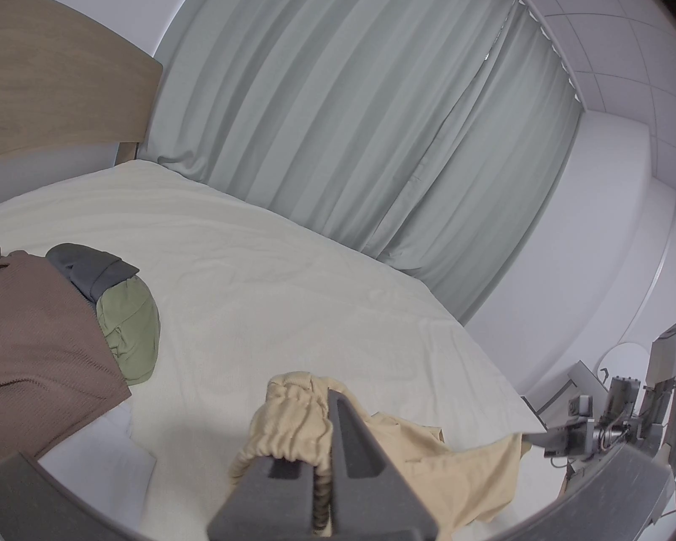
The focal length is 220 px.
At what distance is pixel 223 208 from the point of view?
30.05 inches

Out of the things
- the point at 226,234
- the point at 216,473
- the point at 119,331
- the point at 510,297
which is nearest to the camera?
the point at 216,473

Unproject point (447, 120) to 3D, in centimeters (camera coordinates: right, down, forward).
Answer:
(64.8, -86.6, 106.7)

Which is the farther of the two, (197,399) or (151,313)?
(151,313)

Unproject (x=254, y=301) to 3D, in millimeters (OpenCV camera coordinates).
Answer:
(-167, 62, 416)

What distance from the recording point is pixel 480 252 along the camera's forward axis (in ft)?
5.254

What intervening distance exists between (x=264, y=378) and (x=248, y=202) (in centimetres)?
99.7

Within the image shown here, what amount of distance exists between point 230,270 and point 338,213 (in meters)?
0.883

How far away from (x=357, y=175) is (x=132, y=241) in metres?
1.069

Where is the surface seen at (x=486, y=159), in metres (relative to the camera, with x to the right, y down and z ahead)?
(1.004, -0.748, 1.239)

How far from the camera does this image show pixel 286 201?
44.50 inches

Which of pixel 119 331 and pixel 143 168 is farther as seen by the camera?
pixel 143 168

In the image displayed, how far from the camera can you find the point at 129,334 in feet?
0.592

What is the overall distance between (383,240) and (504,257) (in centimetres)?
123.2

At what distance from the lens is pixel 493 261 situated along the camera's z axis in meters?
1.676

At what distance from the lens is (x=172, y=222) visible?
1.572 ft

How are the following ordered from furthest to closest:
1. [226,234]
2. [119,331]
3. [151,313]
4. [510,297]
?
[510,297] → [226,234] → [151,313] → [119,331]

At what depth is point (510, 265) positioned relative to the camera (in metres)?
1.719

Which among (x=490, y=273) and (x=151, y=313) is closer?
(x=151, y=313)

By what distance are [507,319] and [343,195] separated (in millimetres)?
1736

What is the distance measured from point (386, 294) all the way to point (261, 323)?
0.633 meters

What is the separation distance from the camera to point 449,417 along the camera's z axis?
1.327 feet

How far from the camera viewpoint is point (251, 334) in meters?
0.340
